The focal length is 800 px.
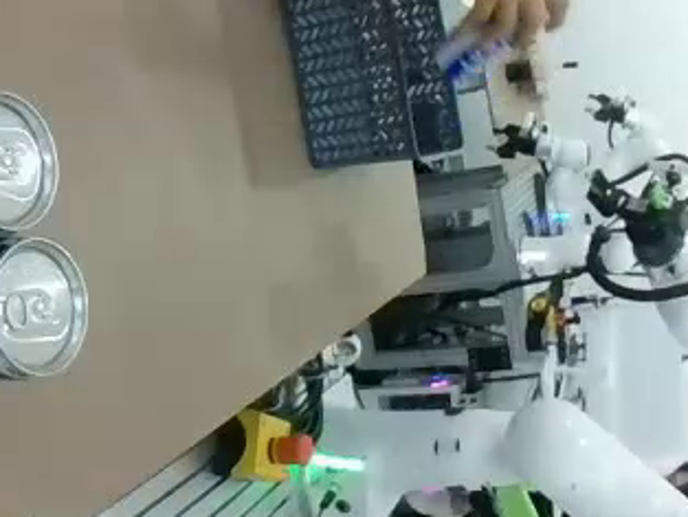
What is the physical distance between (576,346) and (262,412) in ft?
7.745

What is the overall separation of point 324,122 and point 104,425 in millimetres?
453

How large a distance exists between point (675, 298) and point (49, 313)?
3.336 ft

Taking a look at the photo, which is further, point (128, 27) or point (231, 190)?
point (231, 190)

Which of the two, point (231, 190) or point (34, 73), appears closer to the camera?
point (34, 73)

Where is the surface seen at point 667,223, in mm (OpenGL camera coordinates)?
(458, 50, -1068)

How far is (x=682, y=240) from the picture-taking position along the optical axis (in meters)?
1.083

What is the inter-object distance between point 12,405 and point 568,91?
162.33 inches

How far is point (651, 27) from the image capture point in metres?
3.940

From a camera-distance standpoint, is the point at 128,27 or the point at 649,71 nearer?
the point at 128,27

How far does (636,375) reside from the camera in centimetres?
306.6

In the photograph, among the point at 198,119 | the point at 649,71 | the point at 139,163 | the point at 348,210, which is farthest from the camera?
the point at 649,71

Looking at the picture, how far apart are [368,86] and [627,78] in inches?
142.79

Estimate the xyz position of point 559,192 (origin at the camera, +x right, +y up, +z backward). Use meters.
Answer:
(0.796, 0.241, -2.869)

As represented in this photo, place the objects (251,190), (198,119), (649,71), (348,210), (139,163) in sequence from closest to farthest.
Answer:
1. (139,163)
2. (198,119)
3. (251,190)
4. (348,210)
5. (649,71)

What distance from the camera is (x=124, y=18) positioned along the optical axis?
59.4cm

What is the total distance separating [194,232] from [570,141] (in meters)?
2.253

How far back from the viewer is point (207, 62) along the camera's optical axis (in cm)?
70.5

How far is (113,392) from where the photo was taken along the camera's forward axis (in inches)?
21.53

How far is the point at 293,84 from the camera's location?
0.866 meters

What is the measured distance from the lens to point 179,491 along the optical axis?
0.820 meters

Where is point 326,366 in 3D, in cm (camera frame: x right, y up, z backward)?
(-2.4, -15.5, -114.5)

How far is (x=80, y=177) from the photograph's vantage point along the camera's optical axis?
53.5 cm
